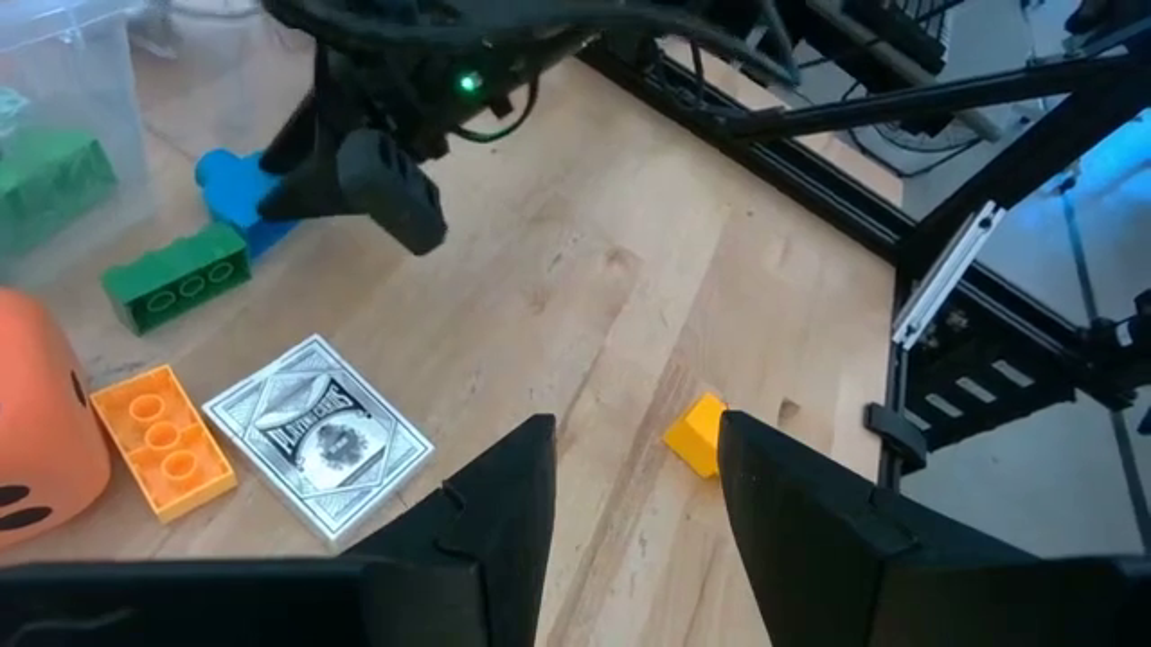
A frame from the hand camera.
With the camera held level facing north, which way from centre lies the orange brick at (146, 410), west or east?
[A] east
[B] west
[B]
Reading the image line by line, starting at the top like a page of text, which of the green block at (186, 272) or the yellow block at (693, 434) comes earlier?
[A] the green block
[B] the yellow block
[A]
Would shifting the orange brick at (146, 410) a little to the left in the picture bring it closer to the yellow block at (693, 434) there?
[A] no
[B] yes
[A]
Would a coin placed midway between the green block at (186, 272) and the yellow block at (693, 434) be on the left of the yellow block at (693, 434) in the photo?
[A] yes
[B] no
[A]
